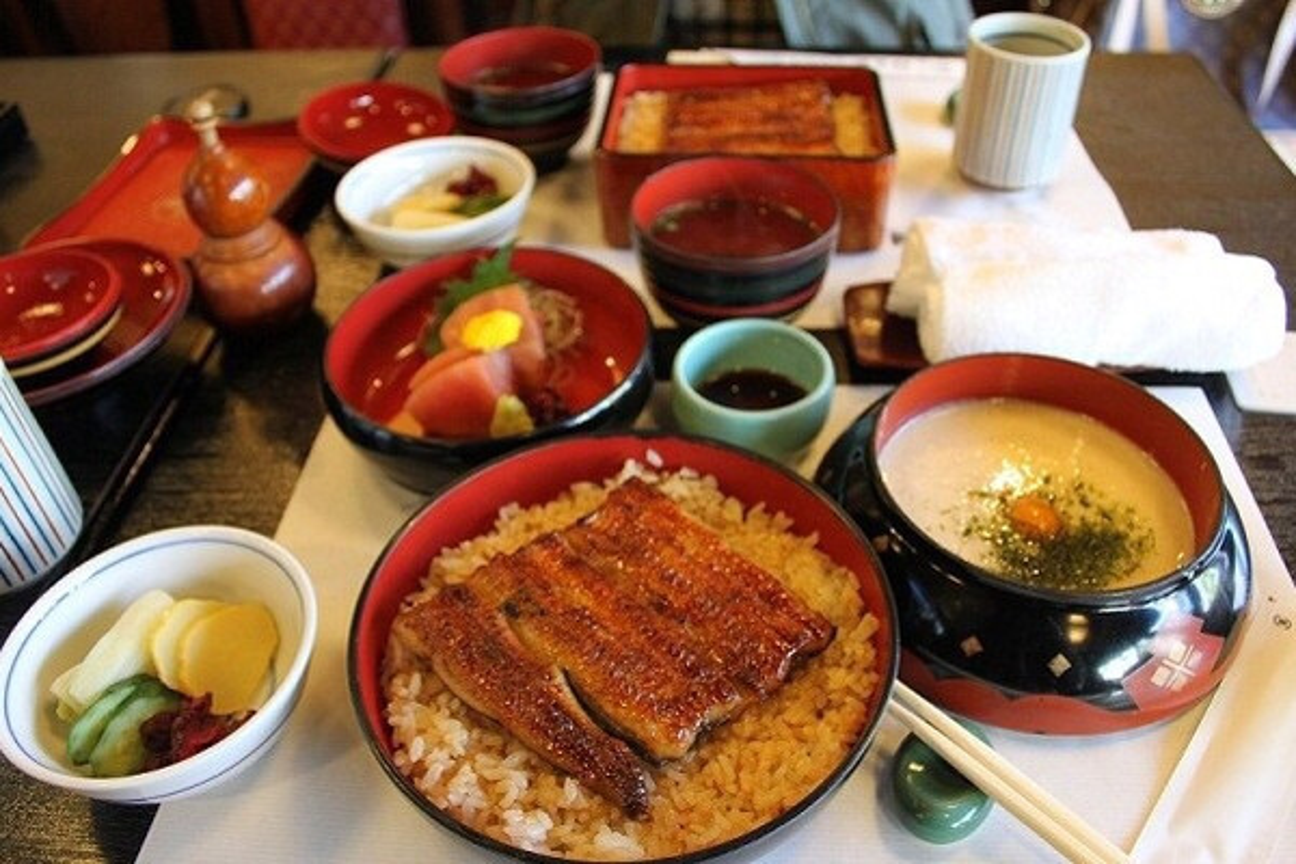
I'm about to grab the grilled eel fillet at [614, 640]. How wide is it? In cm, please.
approx. 10.2 centimeters
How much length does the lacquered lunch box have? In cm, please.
approx. 13.5 centimeters
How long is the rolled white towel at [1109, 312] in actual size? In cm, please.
approx. 14.4 centimeters
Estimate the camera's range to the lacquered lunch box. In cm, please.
approx. 66.3 centimeters
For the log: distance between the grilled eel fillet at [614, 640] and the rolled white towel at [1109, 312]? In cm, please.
approx. 24.7 centimeters
